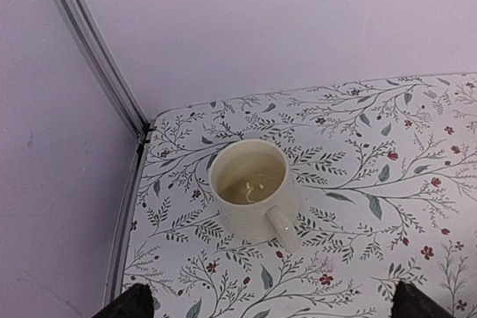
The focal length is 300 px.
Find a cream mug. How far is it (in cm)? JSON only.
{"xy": [251, 180], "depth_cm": 38.8}
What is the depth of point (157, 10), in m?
0.391
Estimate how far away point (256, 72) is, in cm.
49.3
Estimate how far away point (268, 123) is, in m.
0.481
